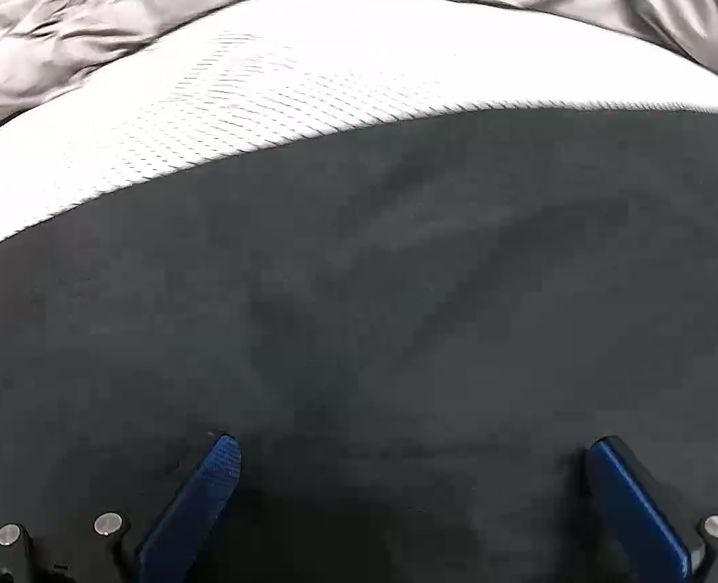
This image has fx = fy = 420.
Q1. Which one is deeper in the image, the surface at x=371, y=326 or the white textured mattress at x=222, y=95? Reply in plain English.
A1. The white textured mattress at x=222, y=95, it's more distant.

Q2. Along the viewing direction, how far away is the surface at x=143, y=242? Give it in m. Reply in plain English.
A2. Around 0.173 metres.

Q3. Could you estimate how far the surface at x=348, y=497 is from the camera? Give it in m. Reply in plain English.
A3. Approximately 0.111 metres.

